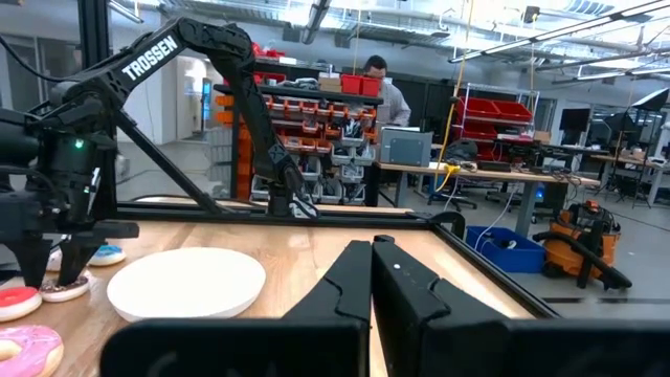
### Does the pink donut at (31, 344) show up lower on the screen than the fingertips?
Yes.

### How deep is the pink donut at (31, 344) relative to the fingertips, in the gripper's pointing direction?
0.141m.

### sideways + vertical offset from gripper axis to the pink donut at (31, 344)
Left: 0.288m / down: 0.182m.

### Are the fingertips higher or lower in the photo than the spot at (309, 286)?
Higher.

